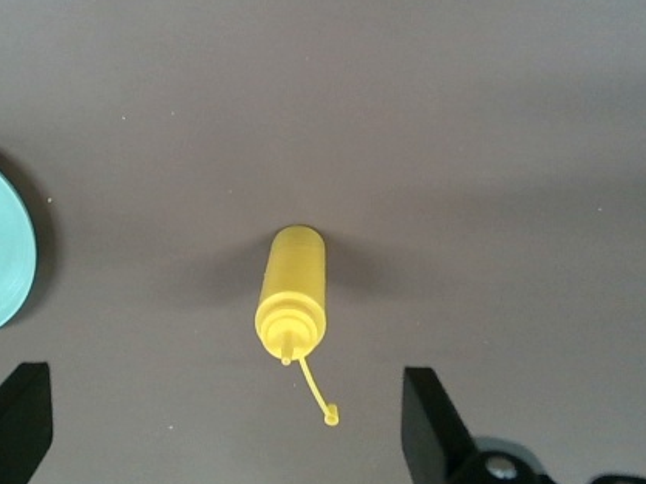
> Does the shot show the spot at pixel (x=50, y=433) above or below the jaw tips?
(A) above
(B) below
B
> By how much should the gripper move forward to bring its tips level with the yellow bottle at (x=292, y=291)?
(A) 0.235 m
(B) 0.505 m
A
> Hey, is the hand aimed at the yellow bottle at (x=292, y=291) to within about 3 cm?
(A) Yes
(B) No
B
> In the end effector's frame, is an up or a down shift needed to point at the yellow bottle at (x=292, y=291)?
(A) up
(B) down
B
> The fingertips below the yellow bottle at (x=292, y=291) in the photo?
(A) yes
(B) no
A
